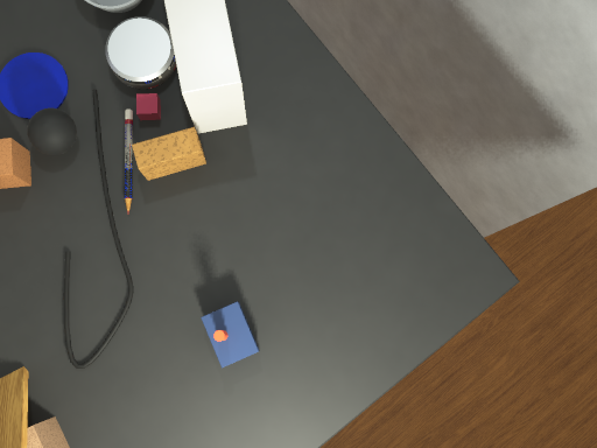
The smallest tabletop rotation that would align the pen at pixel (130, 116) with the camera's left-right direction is 88°.
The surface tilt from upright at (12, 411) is 40°.
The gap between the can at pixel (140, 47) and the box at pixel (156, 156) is 8.3 centimeters.
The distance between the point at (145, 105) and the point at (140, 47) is 7.3 centimeters.
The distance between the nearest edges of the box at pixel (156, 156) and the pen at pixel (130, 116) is 1.0 centimeters.
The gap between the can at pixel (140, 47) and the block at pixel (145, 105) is 1.4 centimeters.
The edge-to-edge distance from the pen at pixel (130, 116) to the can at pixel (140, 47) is 2.9 centimeters.
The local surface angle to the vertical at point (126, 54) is 90°.
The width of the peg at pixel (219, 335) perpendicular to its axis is 1.2 centimeters.
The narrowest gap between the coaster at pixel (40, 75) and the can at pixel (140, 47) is 5.8 centimeters.
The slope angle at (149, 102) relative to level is 0°.
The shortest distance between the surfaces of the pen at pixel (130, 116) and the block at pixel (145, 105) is 0.9 centimeters.
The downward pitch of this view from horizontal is 81°.
